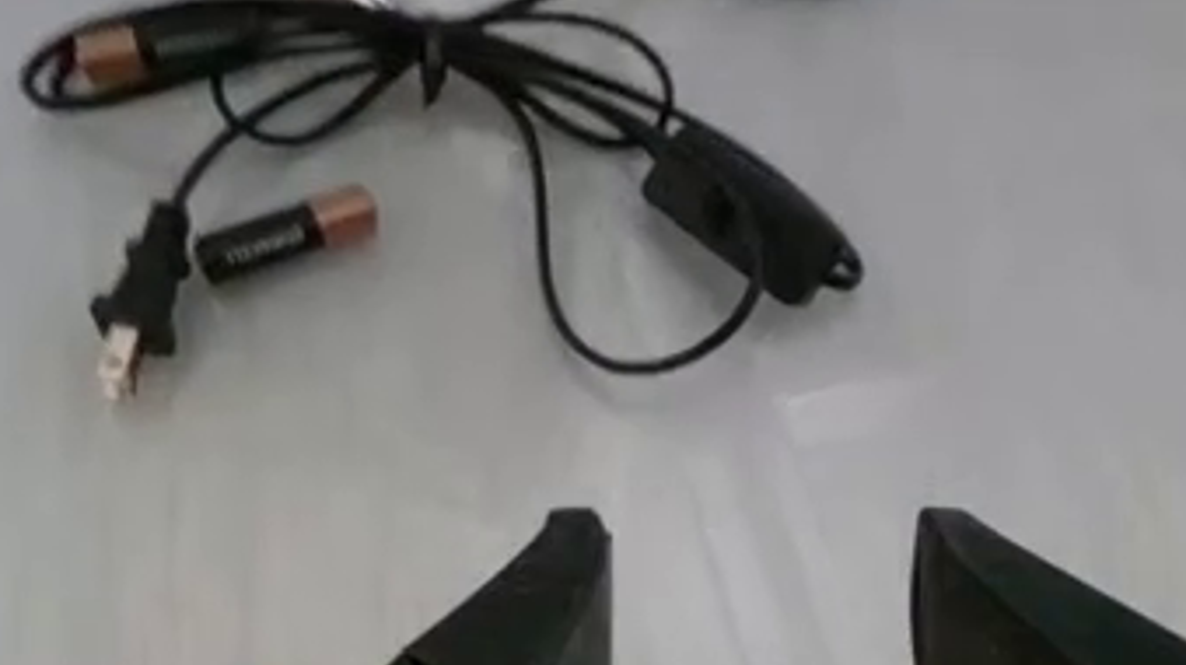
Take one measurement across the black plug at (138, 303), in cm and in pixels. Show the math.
Real span ≈ 5.3 cm
Edges: (121, 395), (156, 206)
Apparent span = √((156 - 121)² + (395 - 206)²) = 192 px
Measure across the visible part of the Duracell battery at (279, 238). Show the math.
Real span ≈ 5.0 cm
Edges: (201, 265), (377, 206)
Apparent span = √((377 - 201)² + (265 - 206)²) = 186 px
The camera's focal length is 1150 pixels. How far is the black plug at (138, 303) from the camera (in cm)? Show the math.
Depth = focal length · real span / apparent span = 1150 · 5.3 / 192 = 31.7 cm
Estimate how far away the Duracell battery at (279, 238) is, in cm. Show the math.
Depth = focal length · real span / apparent span = 1150 · 5.0 / 186 = 30.9 cm
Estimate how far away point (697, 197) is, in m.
0.331
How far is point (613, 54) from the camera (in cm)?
37.1
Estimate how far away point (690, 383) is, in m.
0.325
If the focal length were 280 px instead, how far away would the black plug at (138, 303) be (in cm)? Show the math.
Depth = focal length · real span / apparent span = 280 · 5.3 / 192 = 7.7 cm
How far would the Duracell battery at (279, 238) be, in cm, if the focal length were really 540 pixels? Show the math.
Depth = focal length · real span / apparent span = 540 · 5.0 / 186 = 14.5 cm
